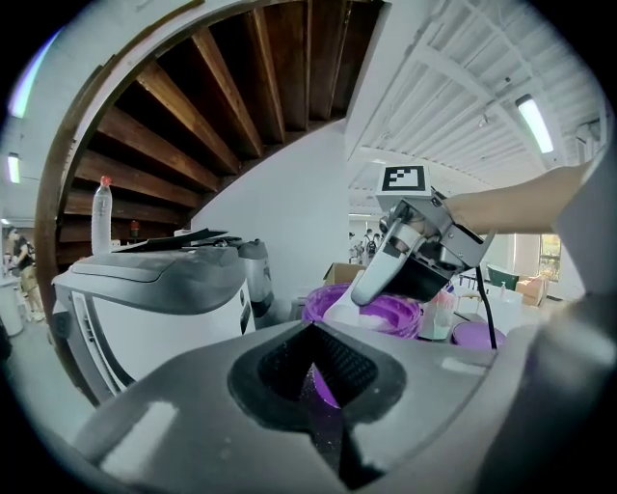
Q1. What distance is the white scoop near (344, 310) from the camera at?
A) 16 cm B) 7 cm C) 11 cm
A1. A)

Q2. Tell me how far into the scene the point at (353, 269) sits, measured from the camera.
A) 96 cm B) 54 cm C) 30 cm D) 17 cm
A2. A)

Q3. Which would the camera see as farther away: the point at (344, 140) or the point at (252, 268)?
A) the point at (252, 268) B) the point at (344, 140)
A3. B)

